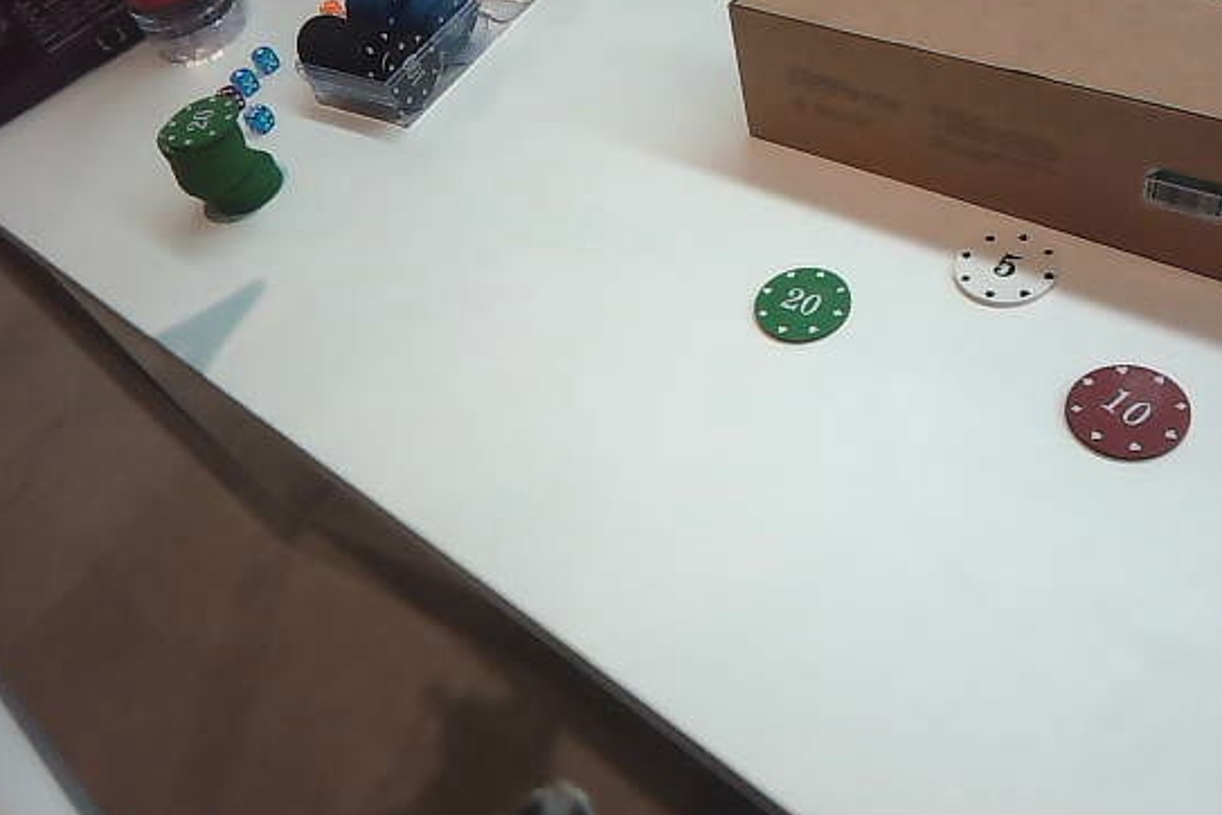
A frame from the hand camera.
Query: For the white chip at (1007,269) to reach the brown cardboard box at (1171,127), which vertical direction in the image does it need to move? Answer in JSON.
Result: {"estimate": "up"}
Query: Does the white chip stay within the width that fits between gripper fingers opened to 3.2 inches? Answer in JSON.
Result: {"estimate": true}
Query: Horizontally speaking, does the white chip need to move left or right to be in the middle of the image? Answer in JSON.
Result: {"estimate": "left"}
